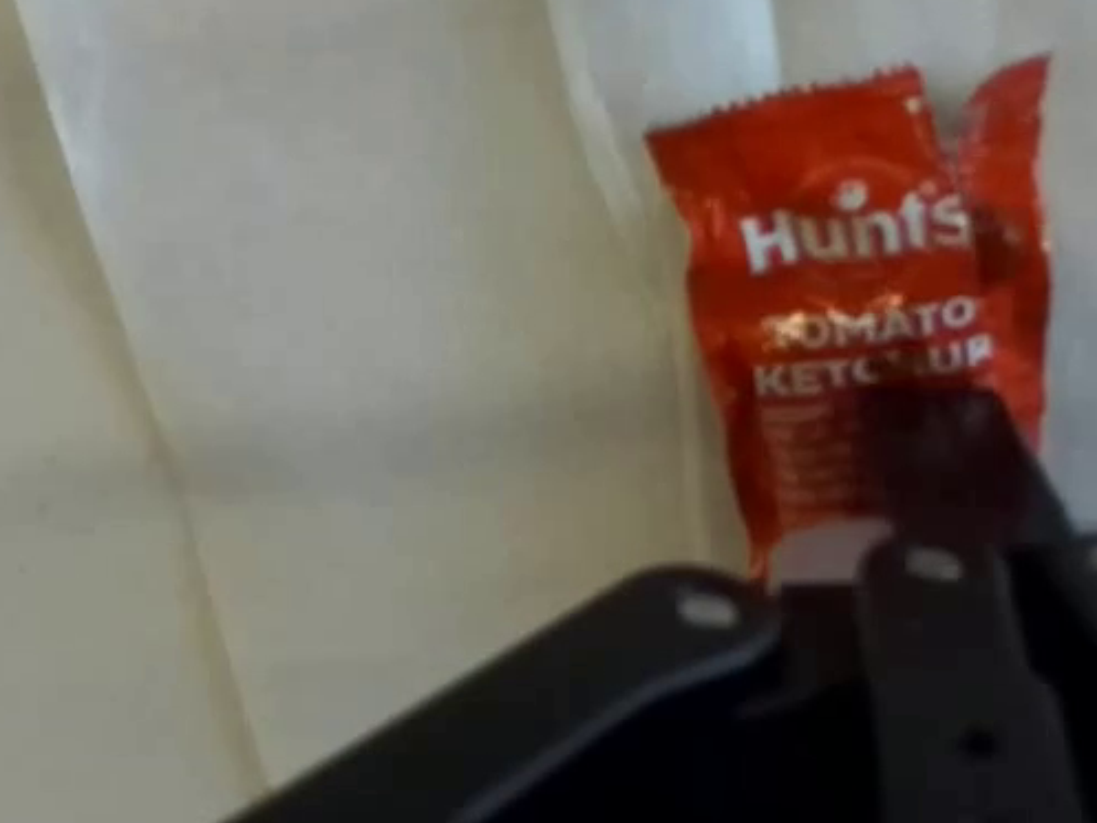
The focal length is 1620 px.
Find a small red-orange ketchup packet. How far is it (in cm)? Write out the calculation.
Position in the image: (870, 259)
Edge pixels: (703, 360), (1046, 278)
Apparent size = sqrt((1046 - 703)^2 + (360 - 278)^2) = 353 px
Actual size: about 3.6 cm
Depth = focal length * actual size / apparent size = 1620 * 3.6 / 353 = 16.5 cm
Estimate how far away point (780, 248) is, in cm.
15.8
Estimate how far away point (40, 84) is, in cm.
16.2
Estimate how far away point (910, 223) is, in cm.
15.6
